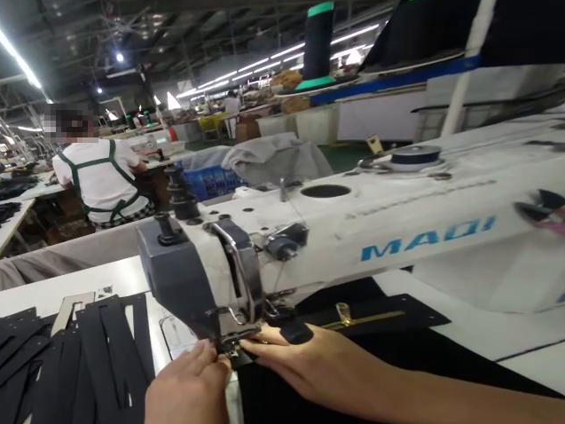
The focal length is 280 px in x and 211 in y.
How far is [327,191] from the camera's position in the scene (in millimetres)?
228

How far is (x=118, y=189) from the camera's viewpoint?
47.49 inches

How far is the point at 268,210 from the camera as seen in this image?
0.201m

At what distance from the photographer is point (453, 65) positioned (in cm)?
62.9

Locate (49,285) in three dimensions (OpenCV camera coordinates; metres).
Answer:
(-0.418, 0.179, 0.394)

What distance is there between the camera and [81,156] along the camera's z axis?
114.0cm

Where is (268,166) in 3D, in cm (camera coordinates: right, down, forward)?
(-7.2, -29.3, 148.8)

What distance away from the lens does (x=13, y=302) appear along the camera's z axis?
0.340m

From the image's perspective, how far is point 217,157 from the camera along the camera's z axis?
1.802 metres

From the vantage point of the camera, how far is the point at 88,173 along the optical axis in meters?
1.140

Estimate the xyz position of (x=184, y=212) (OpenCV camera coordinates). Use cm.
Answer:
(-6.5, -0.1, 19.0)

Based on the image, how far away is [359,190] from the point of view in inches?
8.96

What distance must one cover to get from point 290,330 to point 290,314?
2.4cm
